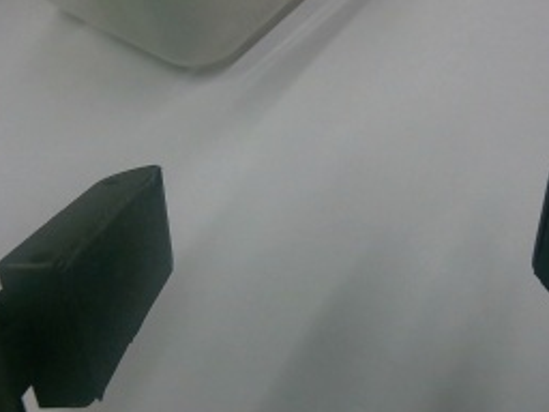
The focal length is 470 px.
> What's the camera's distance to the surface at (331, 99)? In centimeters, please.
The surface at (331, 99) sits about 18 centimeters away.
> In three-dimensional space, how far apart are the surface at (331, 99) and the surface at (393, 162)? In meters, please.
0.04 meters or so.
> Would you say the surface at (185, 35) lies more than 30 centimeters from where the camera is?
no
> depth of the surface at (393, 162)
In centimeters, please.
It's 16 centimeters away.
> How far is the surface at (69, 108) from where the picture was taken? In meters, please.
Around 0.21 meters.
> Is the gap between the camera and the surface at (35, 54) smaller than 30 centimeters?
yes
